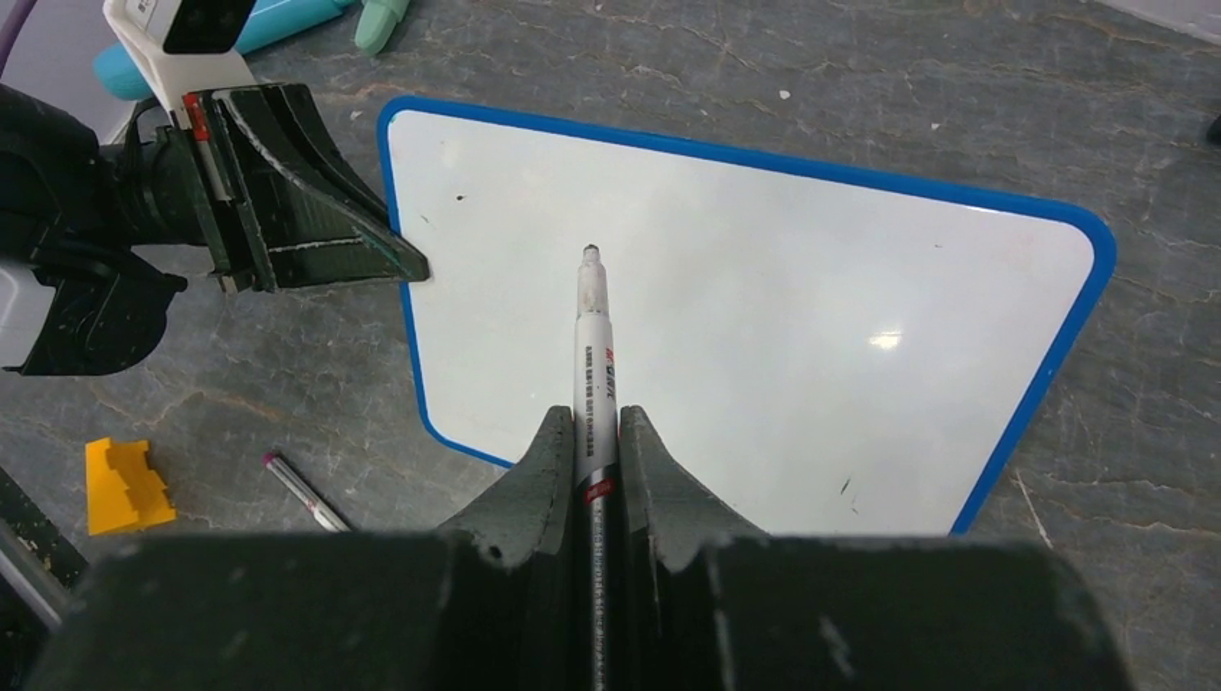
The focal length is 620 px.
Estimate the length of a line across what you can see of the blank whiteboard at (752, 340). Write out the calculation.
Physical size ~ 28.5 cm
Edge pixels: (411, 283), (1046, 389)
Apparent size = sqrt((1046 - 411)**2 + (389 - 283)**2) = 644 px
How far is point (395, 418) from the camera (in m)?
0.423
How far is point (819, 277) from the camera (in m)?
0.239
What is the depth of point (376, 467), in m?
0.418
